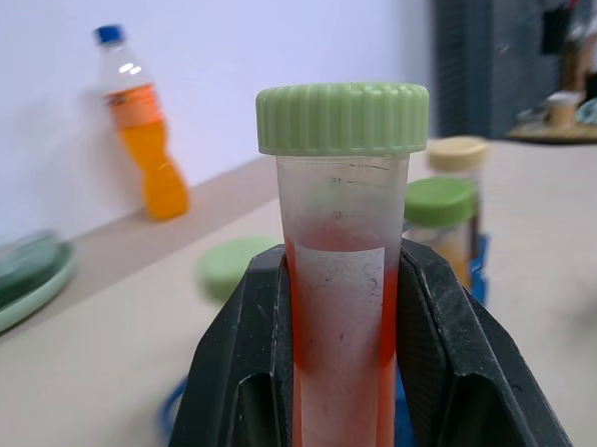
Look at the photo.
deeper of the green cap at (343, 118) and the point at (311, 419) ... the point at (311, 419)
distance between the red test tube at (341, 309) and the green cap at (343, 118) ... 1.5 in
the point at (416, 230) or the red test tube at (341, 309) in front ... the red test tube at (341, 309)
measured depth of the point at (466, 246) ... 7.0 in
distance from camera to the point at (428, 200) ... 6.7 in
